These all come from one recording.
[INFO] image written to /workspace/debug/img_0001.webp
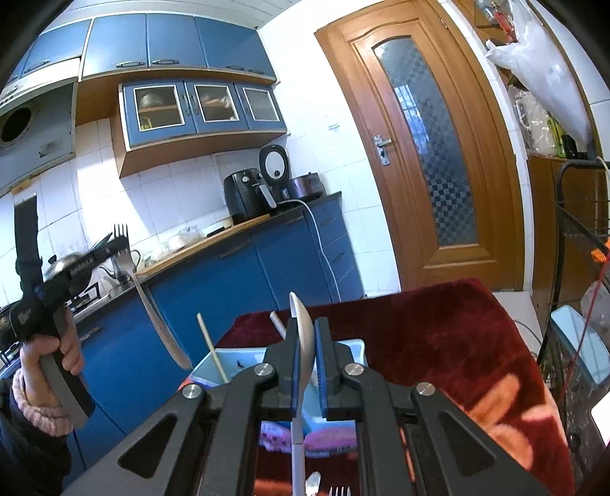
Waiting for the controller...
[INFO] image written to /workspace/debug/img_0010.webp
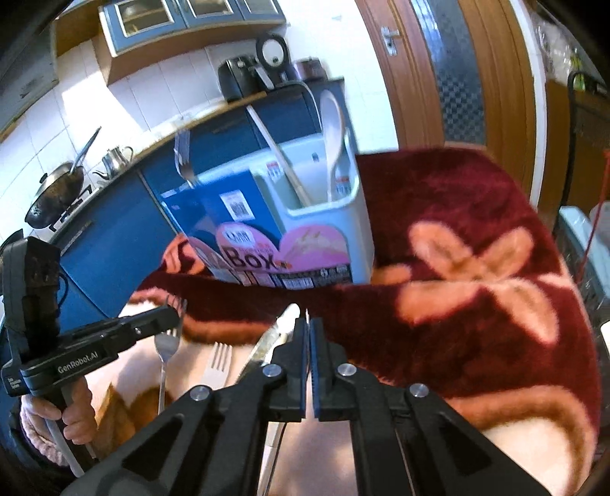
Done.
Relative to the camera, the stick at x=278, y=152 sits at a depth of 19 cm.
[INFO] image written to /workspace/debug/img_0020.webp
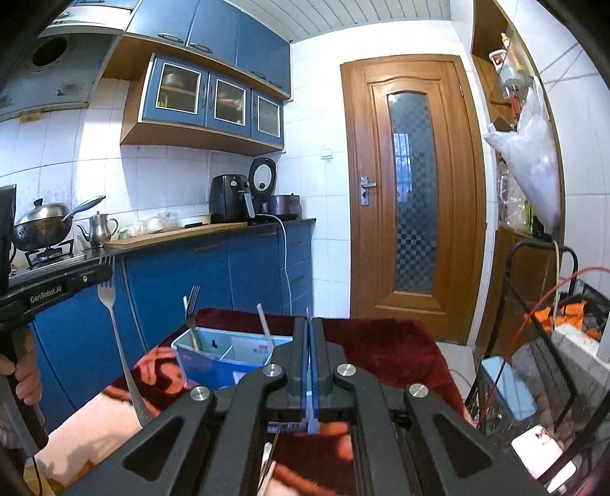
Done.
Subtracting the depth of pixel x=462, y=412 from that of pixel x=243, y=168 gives 140 cm.
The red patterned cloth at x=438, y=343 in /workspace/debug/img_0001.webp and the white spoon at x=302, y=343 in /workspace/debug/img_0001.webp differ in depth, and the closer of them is the white spoon.
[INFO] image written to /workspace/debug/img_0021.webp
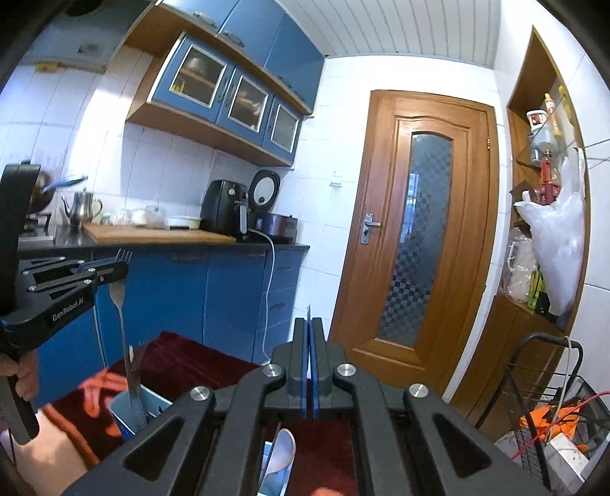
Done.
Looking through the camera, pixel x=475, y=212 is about 103 cm away.
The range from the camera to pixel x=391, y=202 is 125 cm.
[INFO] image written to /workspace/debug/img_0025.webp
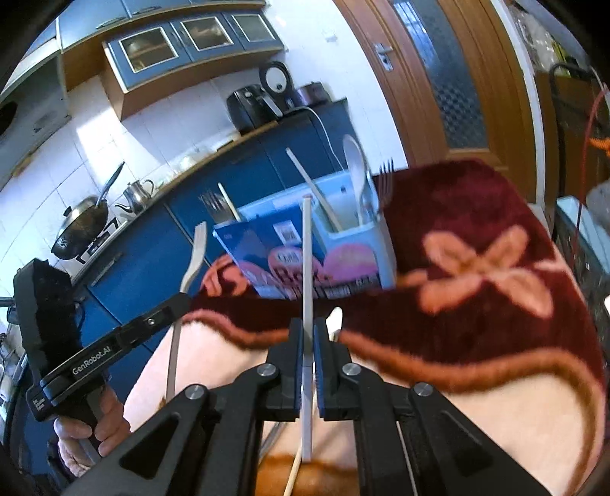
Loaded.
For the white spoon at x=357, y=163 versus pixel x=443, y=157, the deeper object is pixel x=443, y=157.
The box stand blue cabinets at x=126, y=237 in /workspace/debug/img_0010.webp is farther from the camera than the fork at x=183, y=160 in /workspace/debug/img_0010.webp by 33 cm.
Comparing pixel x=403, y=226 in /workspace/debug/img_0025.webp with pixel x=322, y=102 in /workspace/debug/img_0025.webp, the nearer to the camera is pixel x=403, y=226 in /workspace/debug/img_0025.webp.
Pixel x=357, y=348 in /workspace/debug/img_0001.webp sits 19 cm from the camera.
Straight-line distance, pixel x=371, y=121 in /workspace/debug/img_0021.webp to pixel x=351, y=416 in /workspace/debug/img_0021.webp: 158 cm.
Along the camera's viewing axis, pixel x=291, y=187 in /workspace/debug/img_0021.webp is 156 cm out.
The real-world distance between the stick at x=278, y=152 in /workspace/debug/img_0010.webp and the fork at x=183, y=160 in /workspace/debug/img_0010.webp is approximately 13 cm.
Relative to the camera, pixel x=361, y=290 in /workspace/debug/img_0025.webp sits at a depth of 24 cm.
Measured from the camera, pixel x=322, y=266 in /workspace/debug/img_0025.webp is 23 cm away.
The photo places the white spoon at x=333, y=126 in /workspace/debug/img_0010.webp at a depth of 15 cm.
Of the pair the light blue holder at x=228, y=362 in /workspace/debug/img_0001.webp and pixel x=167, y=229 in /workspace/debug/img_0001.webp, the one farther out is pixel x=167, y=229 in /workspace/debug/img_0001.webp.
